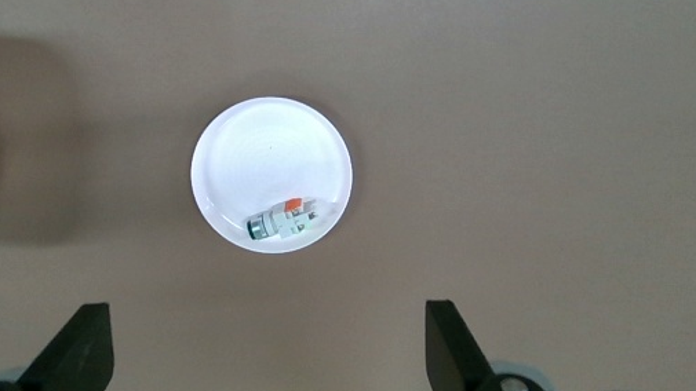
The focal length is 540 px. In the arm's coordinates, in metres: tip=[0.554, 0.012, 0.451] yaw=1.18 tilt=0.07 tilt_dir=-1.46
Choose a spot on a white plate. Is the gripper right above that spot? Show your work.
White plate: pixel (268, 152)
Where the gripper would land: (314, 110)
Error right in the picture ≈ -0.054 m
Error up in the picture ≈ -0.048 m
Picture right, in the arm's axes = (cos(yaw), sin(yaw)) = (cos(1.18), sin(1.18)) = (0.381, 0.925)
Picture up, in the arm's axes = (-sin(yaw), cos(yaw)) = (-0.925, 0.381)
Move = error right · picture right + error up · picture up = -0.054 · (0.381, 0.925) + (-0.048) · (-0.925, 0.381) = (0.024, -0.068) m
New position = tip + move = (0.554, 0.012) + (0.024, -0.068) = (0.578, -0.056) m
Distance to move = √(0.024² + (-0.068)²) = 0.072 m
Lined up (within 0.02 m)? 0.072 ≥ 0.02, so no
